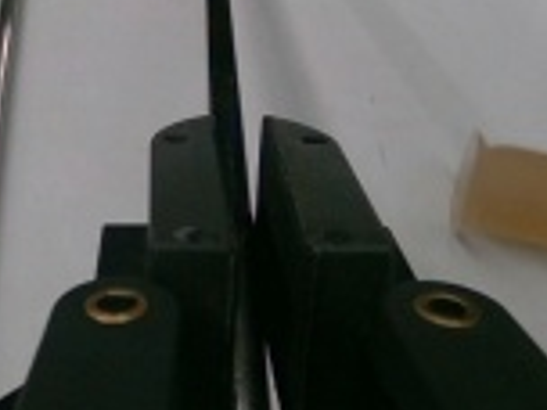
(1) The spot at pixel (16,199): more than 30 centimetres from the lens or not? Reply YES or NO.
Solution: NO
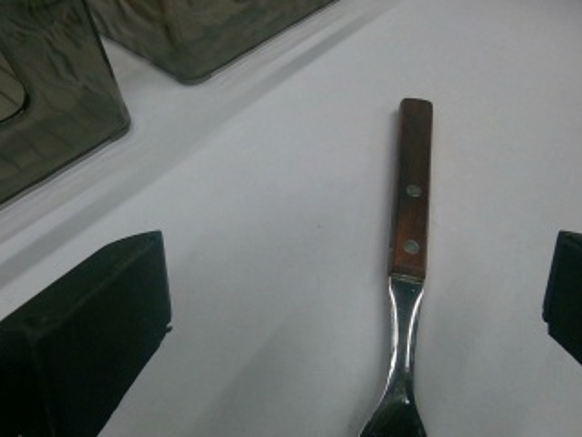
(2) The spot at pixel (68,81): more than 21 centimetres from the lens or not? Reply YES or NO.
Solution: NO
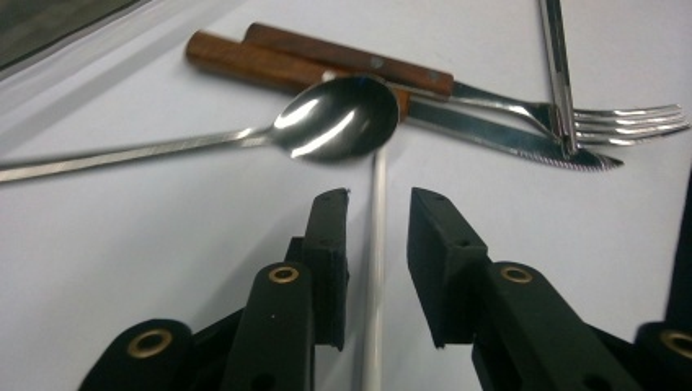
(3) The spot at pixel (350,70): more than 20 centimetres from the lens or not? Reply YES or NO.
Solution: NO
